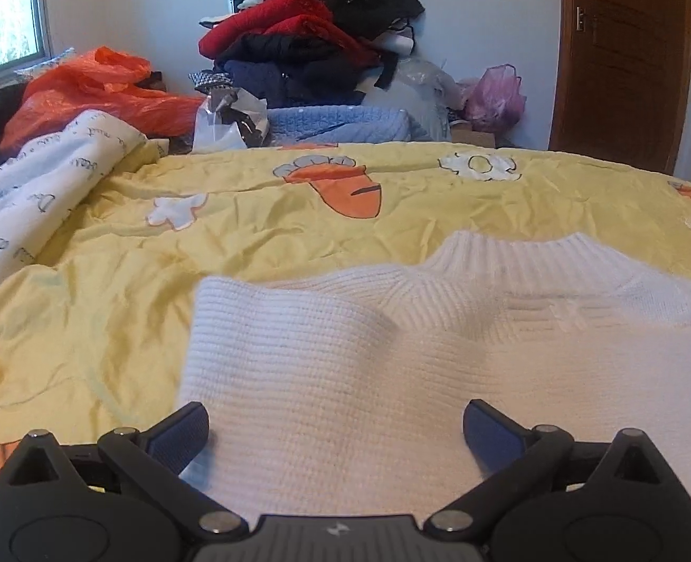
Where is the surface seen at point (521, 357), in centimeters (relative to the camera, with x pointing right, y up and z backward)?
(8.9, -3.7, -18.1)

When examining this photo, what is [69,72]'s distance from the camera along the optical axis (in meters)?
0.534

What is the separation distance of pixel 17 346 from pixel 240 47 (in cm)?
142.2

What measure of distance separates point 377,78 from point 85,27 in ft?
5.953

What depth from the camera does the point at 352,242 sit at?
29.0 centimetres

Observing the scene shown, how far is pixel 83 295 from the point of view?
0.746ft

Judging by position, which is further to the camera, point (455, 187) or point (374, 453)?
point (455, 187)

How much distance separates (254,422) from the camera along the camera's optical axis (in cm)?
13.9

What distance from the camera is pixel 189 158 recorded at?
49.5cm

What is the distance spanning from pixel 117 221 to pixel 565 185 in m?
0.469

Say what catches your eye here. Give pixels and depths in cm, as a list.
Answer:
- white knitted sweater (395,361): 16.7 cm
- pink bag (495,94): 158.2 cm
- yellow carrot-print quilt (78,298): 22.8 cm
- orange plastic bag (89,92): 56.2 cm
- wooden door (622,60): 150.0 cm

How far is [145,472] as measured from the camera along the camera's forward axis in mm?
68

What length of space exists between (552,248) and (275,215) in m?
0.217

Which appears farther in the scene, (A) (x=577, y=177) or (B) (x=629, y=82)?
(B) (x=629, y=82)

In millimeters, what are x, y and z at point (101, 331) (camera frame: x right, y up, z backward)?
(-146, -28, -202)

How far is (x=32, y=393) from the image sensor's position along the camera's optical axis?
17.6 centimetres

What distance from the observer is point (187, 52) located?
1.891 metres
